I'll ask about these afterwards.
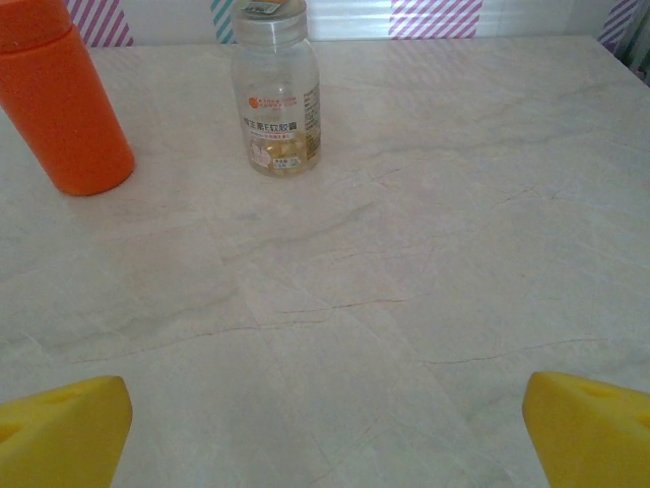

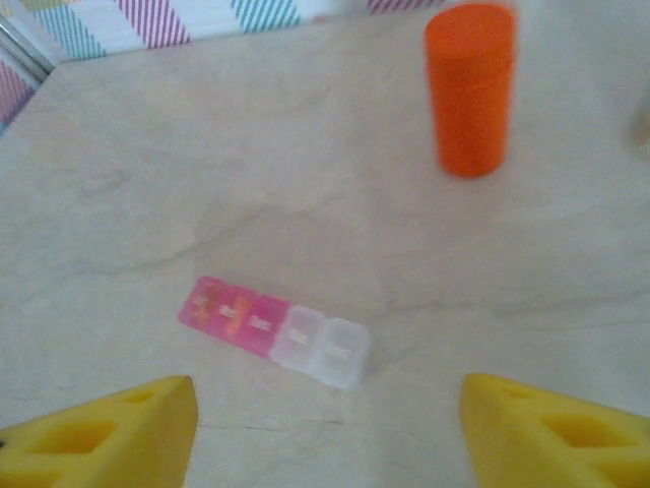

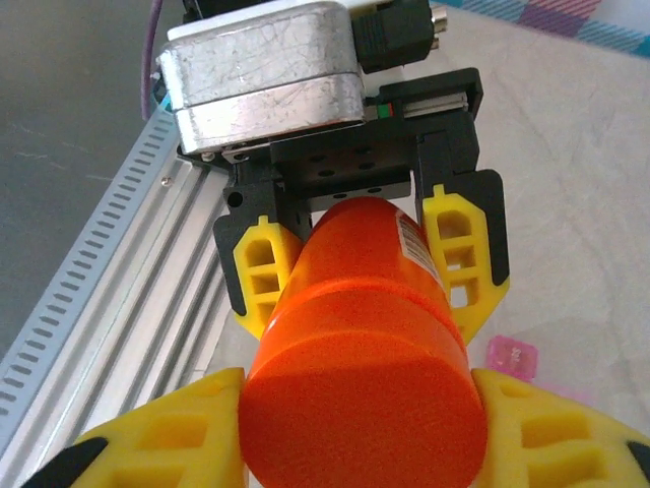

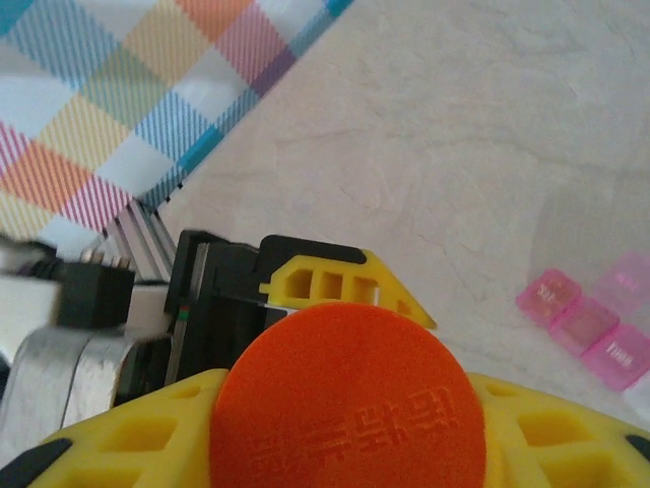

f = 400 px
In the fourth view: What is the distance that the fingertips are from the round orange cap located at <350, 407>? 23 mm
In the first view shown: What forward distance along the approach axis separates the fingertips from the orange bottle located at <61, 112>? 155 mm
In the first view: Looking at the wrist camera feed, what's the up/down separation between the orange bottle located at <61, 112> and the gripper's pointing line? 43 mm up
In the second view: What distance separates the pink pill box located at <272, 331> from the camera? 266 mm
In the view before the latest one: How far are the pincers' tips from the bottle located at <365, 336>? 31 mm
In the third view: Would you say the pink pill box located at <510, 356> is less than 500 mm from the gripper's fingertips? yes
